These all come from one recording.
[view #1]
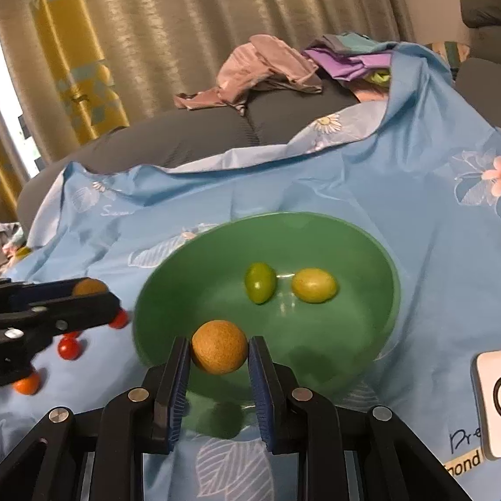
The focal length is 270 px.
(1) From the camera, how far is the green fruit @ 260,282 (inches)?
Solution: 10.8 in.
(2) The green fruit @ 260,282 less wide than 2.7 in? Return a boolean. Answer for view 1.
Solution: True
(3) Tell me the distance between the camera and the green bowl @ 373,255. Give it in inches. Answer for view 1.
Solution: 7.5 in.
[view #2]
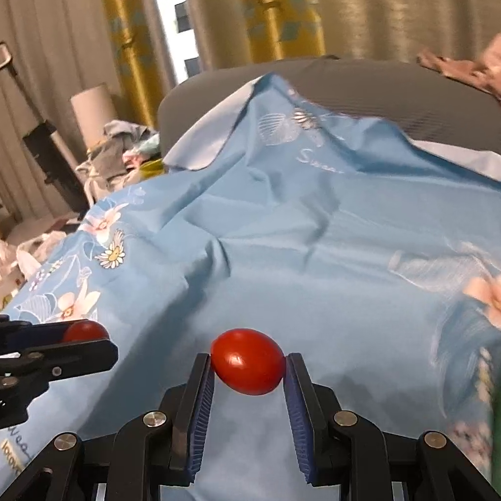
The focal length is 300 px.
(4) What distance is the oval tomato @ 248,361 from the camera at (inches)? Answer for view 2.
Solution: 4.2 in.
